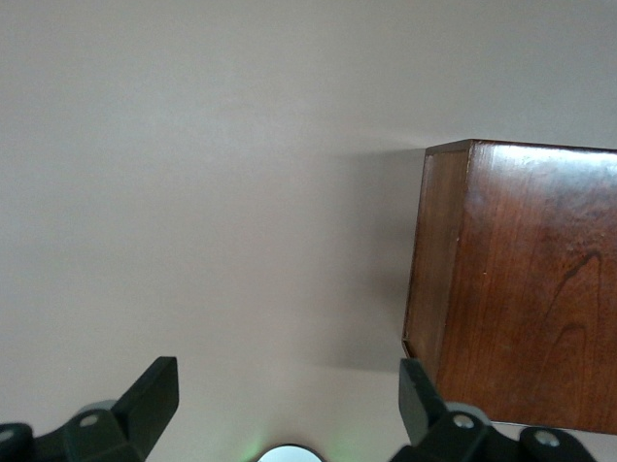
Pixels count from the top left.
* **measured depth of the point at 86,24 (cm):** 62.7
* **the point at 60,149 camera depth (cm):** 66.3
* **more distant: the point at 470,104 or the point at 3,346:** point at 3,346
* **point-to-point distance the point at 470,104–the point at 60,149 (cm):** 70.4
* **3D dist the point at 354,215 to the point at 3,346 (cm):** 72.4
